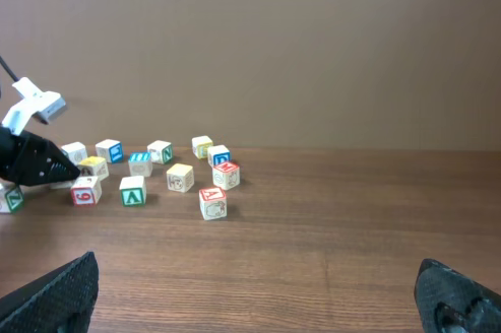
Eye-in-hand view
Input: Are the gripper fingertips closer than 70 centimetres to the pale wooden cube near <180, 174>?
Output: Yes
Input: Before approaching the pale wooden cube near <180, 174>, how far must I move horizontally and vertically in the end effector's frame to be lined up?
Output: Left by 11.5 centimetres; down by 15.7 centimetres
